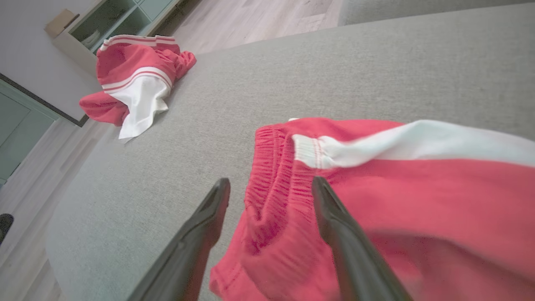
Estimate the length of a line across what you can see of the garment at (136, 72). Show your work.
Physical span ≈ 18.6 cm
Opposite edges: (107, 121), (159, 36)
Apparent span = sqrt((159 - 107)^2 + (121 - 36)^2) = 100 px
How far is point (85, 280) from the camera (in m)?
0.248
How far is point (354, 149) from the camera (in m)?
0.117
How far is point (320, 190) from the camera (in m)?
0.094
